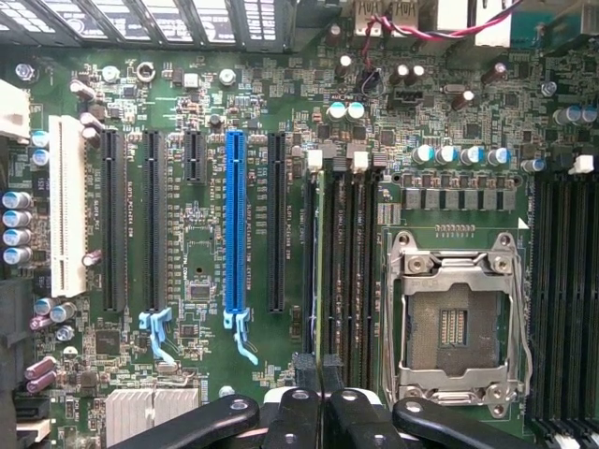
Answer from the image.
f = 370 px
The surface at (531, 114) and the empty processor socket at (457, 324) are 121 mm apart.
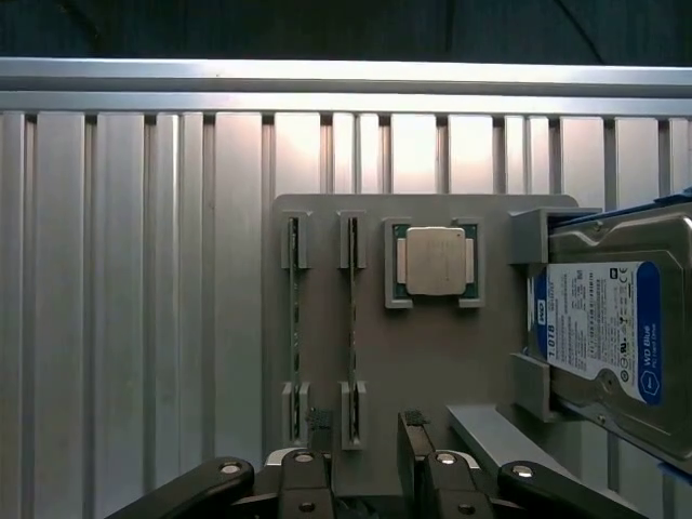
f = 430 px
The tray at (431, 369) and the surface at (569, 375) are 83 mm apart.
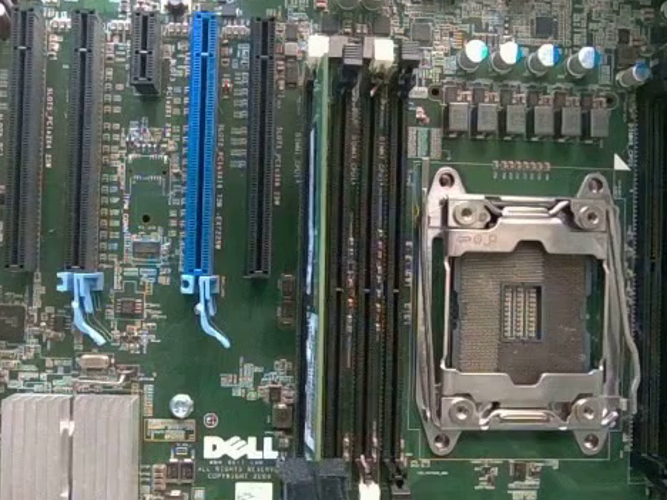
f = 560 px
The surface at (476, 100) and the ram at (312, 278) are 92 mm apart.
